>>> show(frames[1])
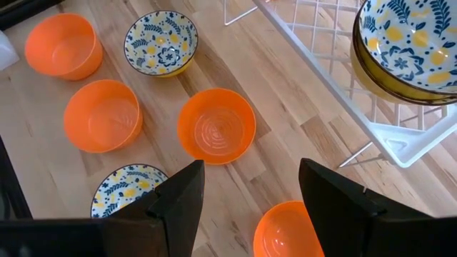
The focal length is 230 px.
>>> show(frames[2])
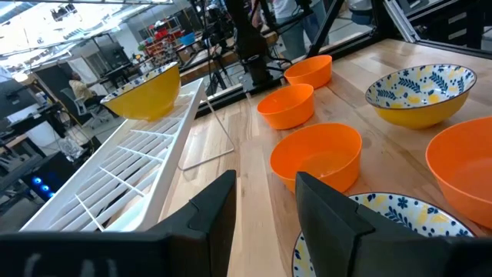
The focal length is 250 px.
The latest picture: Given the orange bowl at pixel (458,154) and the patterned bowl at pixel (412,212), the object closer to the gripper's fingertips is the patterned bowl.
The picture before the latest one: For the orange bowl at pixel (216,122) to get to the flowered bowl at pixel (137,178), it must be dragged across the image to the left.
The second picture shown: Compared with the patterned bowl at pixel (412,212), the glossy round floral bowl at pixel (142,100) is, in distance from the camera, farther.
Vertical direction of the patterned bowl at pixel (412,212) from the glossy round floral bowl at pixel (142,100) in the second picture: down
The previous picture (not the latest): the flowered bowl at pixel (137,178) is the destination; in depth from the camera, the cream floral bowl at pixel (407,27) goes farther
